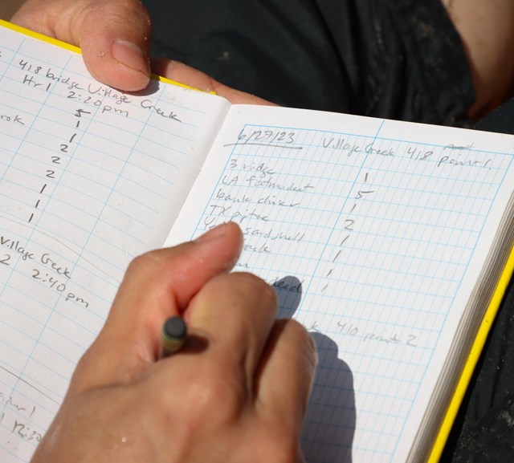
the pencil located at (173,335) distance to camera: 34.9 cm.
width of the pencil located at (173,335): 0.9 cm.
